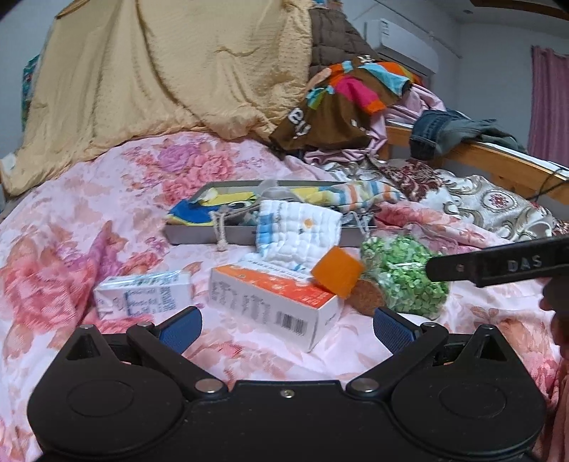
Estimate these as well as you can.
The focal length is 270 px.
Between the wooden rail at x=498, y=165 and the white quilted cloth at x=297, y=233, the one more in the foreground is the white quilted cloth.
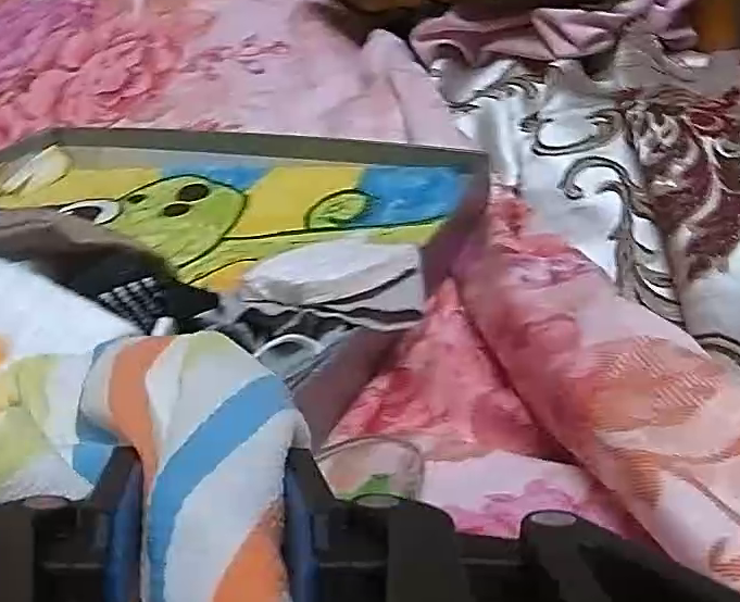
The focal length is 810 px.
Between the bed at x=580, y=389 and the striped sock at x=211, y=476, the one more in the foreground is the striped sock.
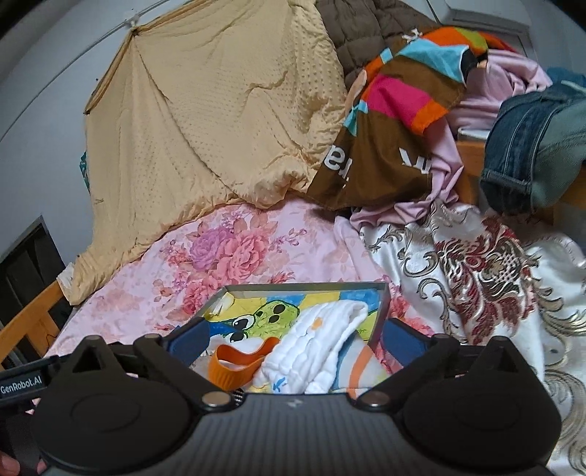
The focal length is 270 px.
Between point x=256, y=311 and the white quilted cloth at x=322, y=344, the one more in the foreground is the white quilted cloth at x=322, y=344.
